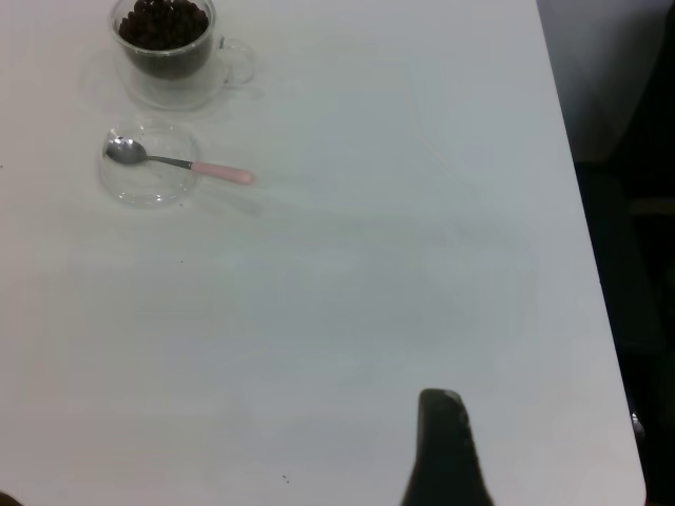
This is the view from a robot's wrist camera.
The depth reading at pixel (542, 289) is 52 centimeters.
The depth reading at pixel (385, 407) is 47 centimeters.
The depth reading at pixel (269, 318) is 50 centimeters.
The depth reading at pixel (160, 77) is 56 centimeters.
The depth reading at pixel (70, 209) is 54 centimeters.
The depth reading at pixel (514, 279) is 52 centimeters.
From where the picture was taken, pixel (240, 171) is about 54 centimeters away.
